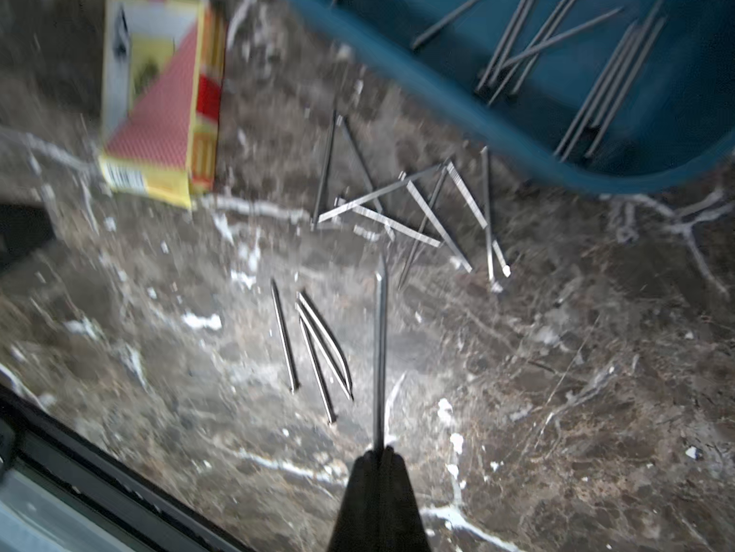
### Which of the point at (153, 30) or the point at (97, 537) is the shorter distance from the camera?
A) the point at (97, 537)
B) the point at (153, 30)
B)

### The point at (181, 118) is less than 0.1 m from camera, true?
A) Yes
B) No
B)

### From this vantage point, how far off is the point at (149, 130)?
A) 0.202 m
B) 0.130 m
A)

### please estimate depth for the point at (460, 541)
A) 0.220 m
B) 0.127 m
A)

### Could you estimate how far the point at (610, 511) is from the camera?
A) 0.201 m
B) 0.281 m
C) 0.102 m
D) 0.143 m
A)

